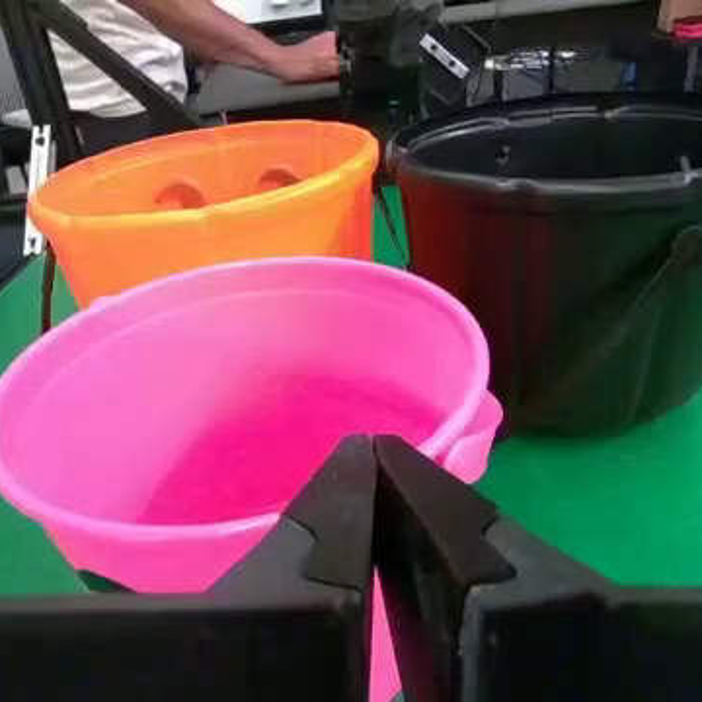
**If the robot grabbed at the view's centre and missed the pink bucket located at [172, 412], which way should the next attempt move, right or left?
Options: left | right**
left

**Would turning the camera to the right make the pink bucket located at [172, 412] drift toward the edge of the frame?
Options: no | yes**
yes

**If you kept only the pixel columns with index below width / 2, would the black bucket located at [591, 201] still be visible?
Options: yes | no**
no

